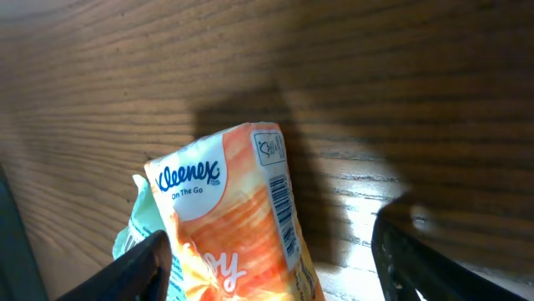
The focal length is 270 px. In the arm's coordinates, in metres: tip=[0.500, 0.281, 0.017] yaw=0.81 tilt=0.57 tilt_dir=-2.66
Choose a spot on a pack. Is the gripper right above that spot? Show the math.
Pack: at (284, 276)
Where the gripper would land: (264, 249)
Error right in the picture ~ 0.012 m
Error up in the picture ~ 0.000 m
Picture right, in the arm's axes = (cos(yaw), sin(yaw)) = (cos(0.81), sin(0.81)) = (0.689, 0.724)
Picture up, in the arm's axes = (-sin(yaw), cos(yaw)) = (-0.724, 0.689)
Move = error right * picture right + error up * picture up = 0.012 * (0.689, 0.724) + 0.000 * (-0.724, 0.689) = (0.008, 0.009) m
New position = tip + move = (0.500, 0.281) + (0.008, 0.009) = (0.508, 0.290) m
Length of the move = sqrt(0.008**2 + 0.009**2) = 0.012 m
Lined up (within 0.02 m)? 0.012 < 0.02, so yes
